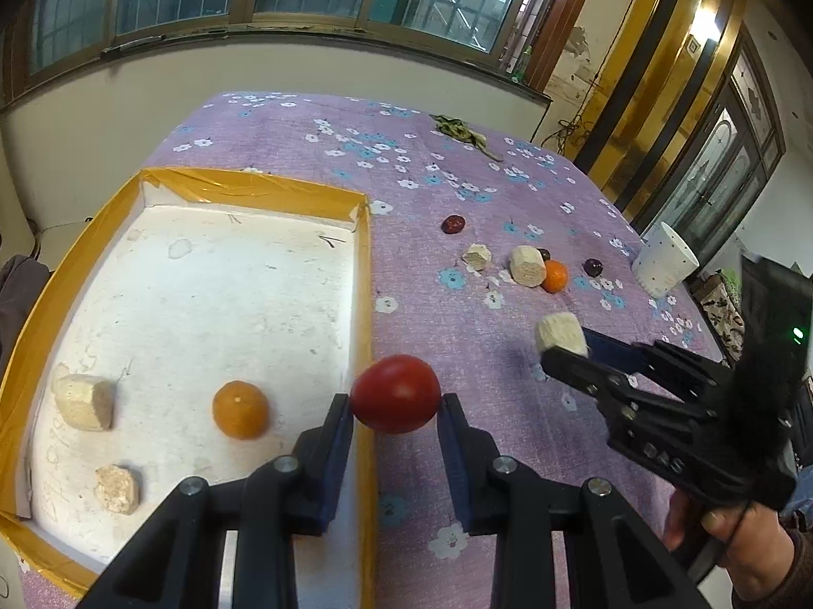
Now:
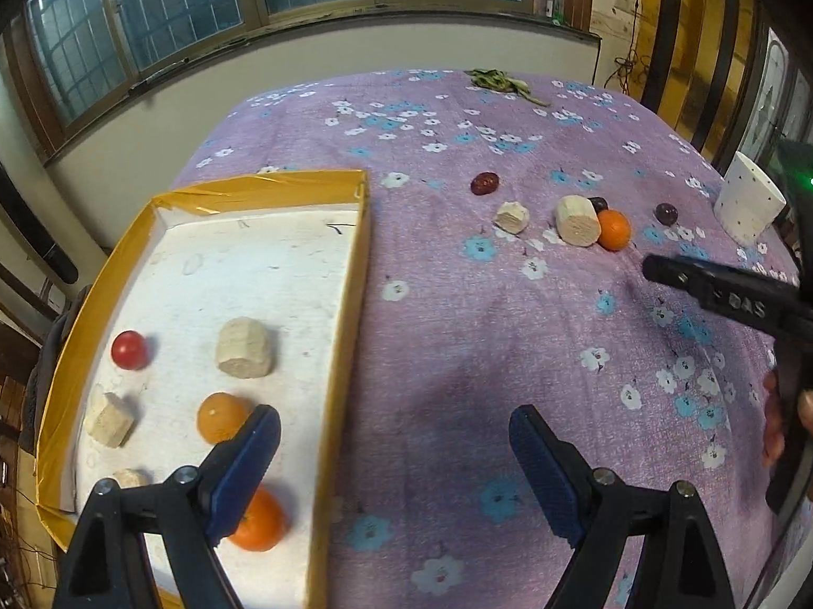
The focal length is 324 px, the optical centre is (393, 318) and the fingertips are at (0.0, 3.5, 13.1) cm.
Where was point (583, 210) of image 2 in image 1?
[535, 259]
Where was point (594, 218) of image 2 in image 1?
[542, 266]
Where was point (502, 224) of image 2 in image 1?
[469, 261]
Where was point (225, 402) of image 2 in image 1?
[250, 390]
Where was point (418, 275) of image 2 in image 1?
[404, 294]
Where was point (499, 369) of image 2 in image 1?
[474, 375]
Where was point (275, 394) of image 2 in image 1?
[286, 386]
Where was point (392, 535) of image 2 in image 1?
[408, 510]
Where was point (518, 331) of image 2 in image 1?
[484, 347]
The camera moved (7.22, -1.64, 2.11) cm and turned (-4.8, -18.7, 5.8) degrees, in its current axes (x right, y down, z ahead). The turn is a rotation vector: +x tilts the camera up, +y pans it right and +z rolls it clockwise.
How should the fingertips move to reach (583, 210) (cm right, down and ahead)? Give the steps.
Match in image 1: (535, 259)
Lens distortion: too large to triangulate
Estimated depth ≈ 21.0 cm
Right of the camera ≈ 14.8 cm
Down from the camera ≈ -8.4 cm
Offset = (right, down, depth) − fingertips = (14.8, -8.4, 21.0) − (0.0, 3.5, 13.1) = (14.8, -11.9, 7.9) cm
If I closed now, would that point be between the fingertips? no
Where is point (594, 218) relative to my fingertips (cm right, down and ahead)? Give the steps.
Match in image 1: (542, 266)
Lens distortion: too large to triangulate
Estimated depth ≈ 20.6 cm
Right of the camera ≈ 15.5 cm
Down from the camera ≈ -7.7 cm
Offset = (right, down, depth) − fingertips = (15.5, -7.7, 20.6) − (0.0, 3.5, 13.1) = (15.5, -11.2, 7.5) cm
If I closed now, would that point be between the fingertips? no
